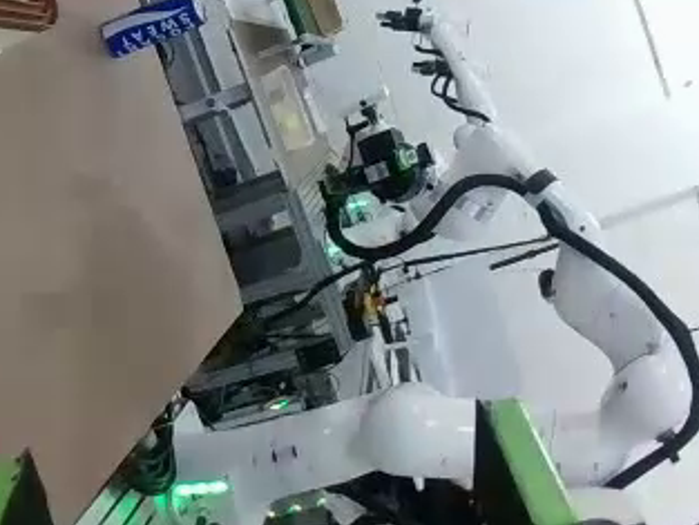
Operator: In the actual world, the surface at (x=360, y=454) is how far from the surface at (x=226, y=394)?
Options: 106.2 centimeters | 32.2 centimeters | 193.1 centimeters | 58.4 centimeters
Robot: 193.1 centimeters
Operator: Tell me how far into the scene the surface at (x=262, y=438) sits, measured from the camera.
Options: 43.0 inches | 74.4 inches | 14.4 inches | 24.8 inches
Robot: 43.0 inches
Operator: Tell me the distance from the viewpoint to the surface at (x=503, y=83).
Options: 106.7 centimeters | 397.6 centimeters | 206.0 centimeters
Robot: 397.6 centimeters
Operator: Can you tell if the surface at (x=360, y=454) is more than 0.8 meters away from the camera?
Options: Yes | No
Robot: Yes
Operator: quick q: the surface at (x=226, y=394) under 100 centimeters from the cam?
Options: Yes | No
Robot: No
